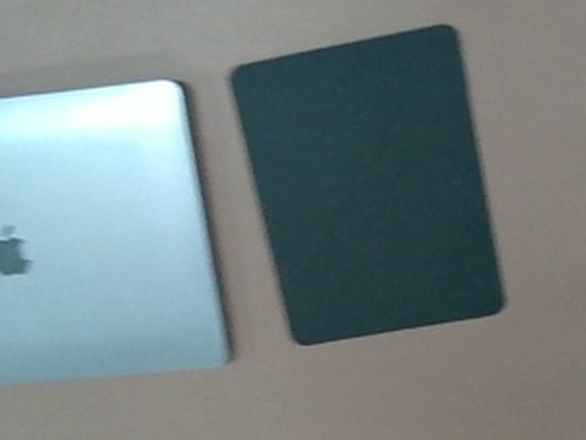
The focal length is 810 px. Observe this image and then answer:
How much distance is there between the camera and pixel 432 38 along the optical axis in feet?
1.82

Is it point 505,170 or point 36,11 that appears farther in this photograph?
point 36,11

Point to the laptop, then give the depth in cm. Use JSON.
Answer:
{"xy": [11, 260], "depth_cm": 64.4}

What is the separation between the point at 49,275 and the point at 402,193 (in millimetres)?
270

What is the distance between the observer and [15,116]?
2.043ft

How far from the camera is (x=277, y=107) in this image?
0.59m

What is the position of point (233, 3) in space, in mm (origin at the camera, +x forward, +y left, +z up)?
(583, 38, 147)

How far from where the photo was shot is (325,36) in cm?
57.2

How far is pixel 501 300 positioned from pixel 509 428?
102mm

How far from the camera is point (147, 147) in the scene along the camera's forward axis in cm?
60.3

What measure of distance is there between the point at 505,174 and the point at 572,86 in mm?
76

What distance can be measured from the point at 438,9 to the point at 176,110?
0.19 meters

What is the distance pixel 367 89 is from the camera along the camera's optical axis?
57.1cm

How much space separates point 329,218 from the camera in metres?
0.59

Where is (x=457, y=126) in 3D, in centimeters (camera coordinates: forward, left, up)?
(56.1, -11.5, 6.5)

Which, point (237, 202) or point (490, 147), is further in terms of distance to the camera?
point (237, 202)

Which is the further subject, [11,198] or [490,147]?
[11,198]

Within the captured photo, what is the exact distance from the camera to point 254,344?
62.5 centimetres
